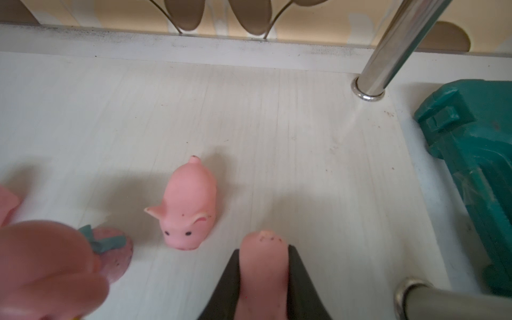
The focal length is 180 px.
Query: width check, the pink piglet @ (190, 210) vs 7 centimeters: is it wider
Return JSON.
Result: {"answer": false}
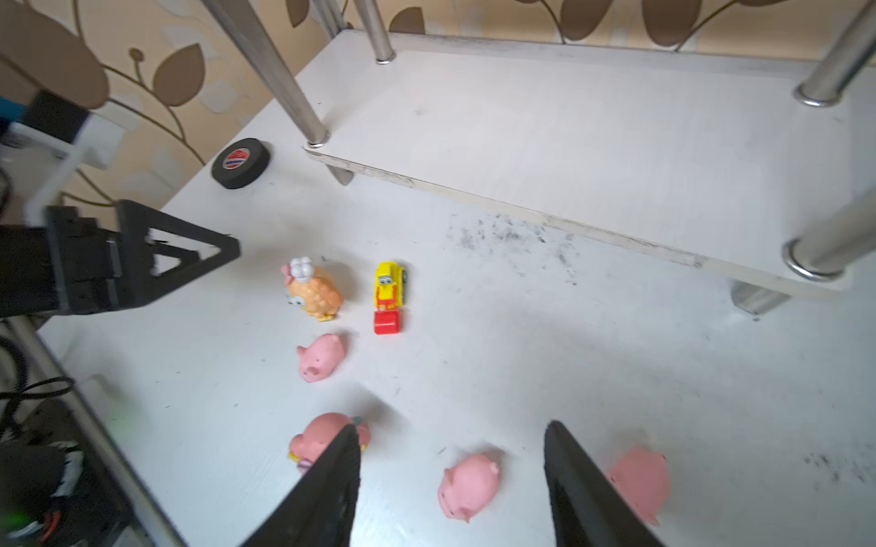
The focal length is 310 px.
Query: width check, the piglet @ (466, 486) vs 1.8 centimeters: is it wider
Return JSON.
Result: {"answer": true}
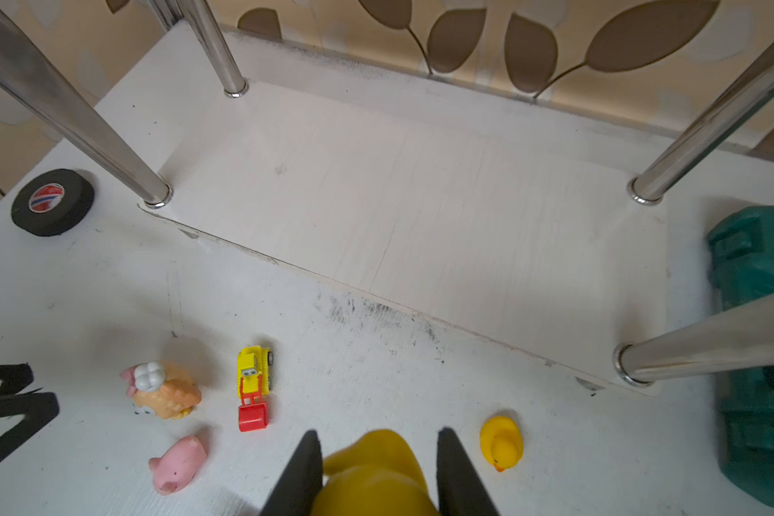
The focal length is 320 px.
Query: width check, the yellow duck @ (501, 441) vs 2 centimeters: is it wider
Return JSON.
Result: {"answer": true}
